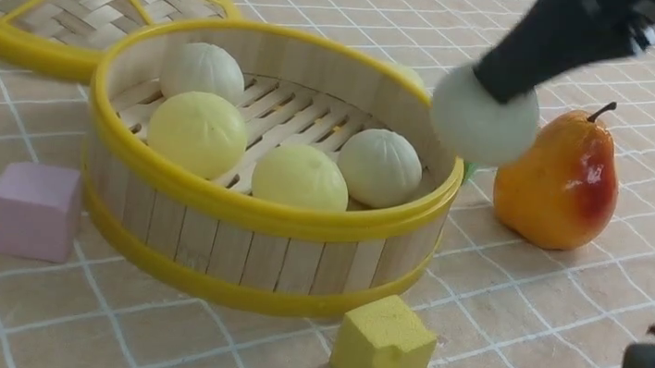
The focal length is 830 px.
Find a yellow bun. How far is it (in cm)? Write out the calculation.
Position in the image: (196, 132)
Opposite edges: (158, 109), (242, 154)
Size in the image = sqrt((242 - 158)**2 + (154 - 109)**2) = 95 px
True size ~ 5.3 cm
Distance = focal length * true size / size in the image = 830 * 5.3 / 95 = 46.3 cm
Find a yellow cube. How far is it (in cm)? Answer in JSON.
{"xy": [385, 343], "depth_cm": 39.2}
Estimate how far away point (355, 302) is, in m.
0.45
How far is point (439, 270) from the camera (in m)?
0.51
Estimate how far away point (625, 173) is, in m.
0.70
